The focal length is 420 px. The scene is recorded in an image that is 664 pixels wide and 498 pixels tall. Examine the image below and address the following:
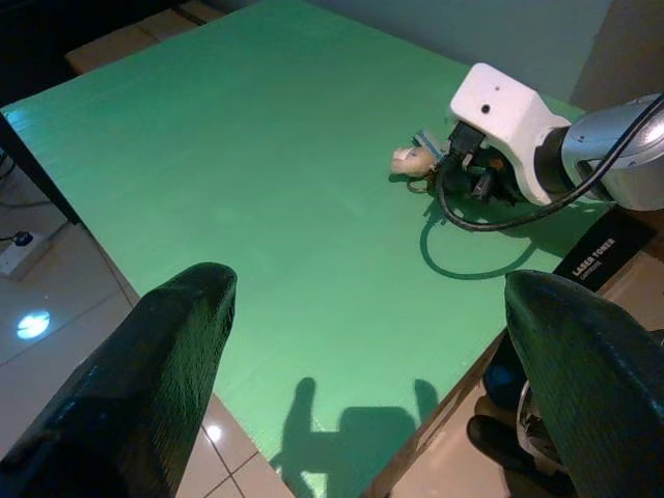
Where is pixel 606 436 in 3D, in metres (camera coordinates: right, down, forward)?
(0.042, 0.028, 0.065)

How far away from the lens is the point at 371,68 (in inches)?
21.04

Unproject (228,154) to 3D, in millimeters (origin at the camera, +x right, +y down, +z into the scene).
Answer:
(-115, -105, 445)

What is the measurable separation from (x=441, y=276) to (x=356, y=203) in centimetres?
10.6

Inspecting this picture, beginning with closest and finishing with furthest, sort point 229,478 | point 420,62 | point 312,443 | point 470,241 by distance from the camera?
1. point 312,443
2. point 470,241
3. point 420,62
4. point 229,478

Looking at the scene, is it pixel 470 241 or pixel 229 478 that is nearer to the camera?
pixel 470 241

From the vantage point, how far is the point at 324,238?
368 mm

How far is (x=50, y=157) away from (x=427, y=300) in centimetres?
42.8

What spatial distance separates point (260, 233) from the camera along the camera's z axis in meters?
0.38

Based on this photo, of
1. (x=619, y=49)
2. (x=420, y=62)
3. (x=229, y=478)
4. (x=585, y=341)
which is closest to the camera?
(x=585, y=341)

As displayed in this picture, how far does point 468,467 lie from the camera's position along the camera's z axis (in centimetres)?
74.6

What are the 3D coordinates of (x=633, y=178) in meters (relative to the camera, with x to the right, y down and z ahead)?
(0.170, -0.042, 0.239)

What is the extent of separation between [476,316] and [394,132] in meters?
0.23

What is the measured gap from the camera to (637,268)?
89.7cm

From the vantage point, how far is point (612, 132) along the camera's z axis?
246mm

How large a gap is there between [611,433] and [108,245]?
0.40 meters

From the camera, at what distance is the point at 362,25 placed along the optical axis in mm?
607

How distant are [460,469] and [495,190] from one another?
604 millimetres

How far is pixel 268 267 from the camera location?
35.2 cm

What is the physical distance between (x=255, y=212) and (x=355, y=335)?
156 millimetres

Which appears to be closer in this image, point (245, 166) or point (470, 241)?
point (470, 241)

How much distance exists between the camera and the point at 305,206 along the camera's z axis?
392 millimetres

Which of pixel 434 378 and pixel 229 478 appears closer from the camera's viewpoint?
pixel 434 378
